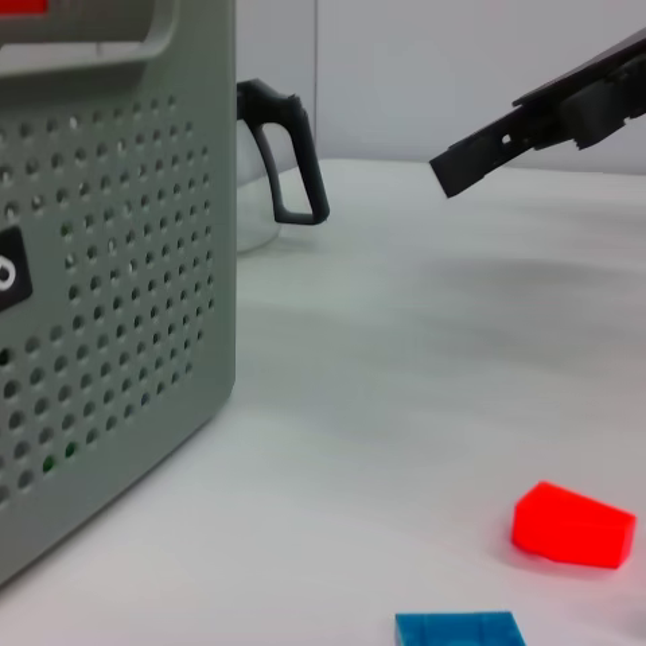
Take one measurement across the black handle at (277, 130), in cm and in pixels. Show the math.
Real span ≈ 10.8 cm
Edges: (258, 80), (312, 223)
Span in pixels = √((312 − 258)² + (223 − 80)²) = 153 px
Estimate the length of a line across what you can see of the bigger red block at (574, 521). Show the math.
Real span ≈ 2.3 cm
Edges: (562, 561), (583, 496)
Span in pixels = √((583 − 562)² + (561 − 496)²) = 68 px
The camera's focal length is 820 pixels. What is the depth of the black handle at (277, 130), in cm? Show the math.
Distance from the camera = focal length × real span / span in pixels = 820 × 10.8 / 153 = 57.9 cm
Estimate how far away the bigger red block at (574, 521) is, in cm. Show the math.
Distance from the camera = focal length × real span / span in pixels = 820 × 2.3 / 68 = 27.7 cm
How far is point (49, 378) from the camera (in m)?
0.253
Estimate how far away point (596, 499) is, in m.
0.299
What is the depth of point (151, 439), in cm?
30.9
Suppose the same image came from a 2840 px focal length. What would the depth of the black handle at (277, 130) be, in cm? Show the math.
Distance from the camera = focal length × real span / span in pixels = 2840 × 10.8 / 153 = 200.5 cm
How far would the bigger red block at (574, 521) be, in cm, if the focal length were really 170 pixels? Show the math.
Distance from the camera = focal length × real span / span in pixels = 170 × 2.3 / 68 = 5.7 cm
